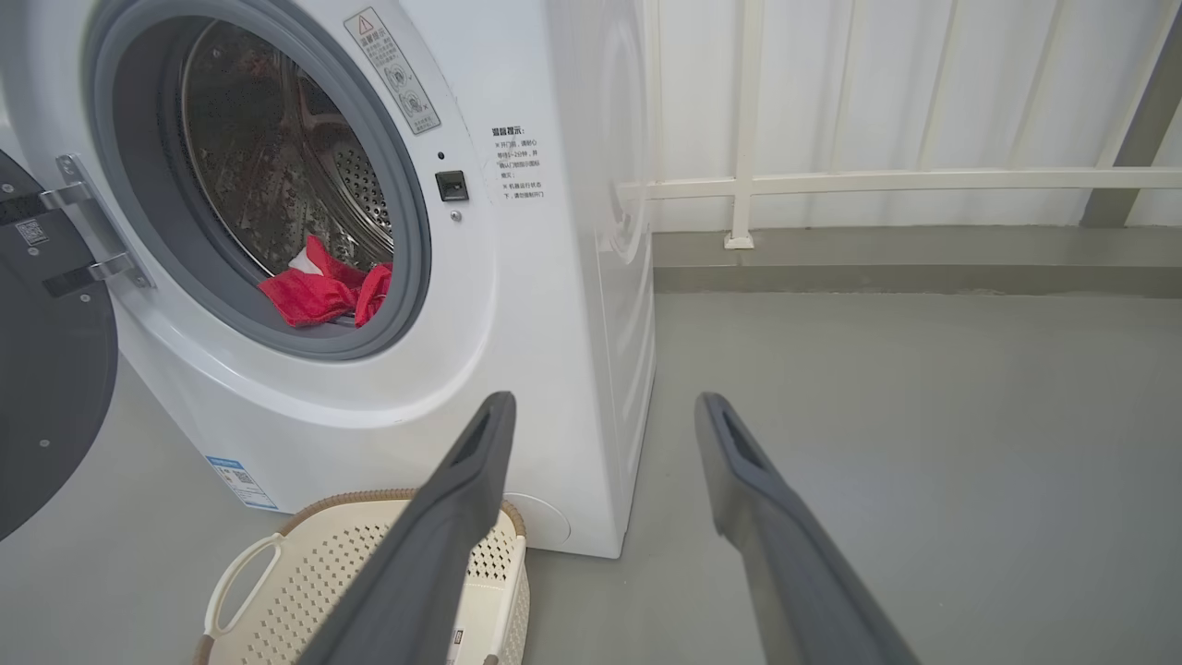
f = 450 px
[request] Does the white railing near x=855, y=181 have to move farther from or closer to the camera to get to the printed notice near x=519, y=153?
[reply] Closer
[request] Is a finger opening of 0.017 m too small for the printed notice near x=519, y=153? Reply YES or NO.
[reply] YES
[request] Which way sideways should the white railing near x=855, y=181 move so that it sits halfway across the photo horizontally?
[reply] Left
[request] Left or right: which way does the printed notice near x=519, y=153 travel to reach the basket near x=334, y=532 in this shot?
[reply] Left
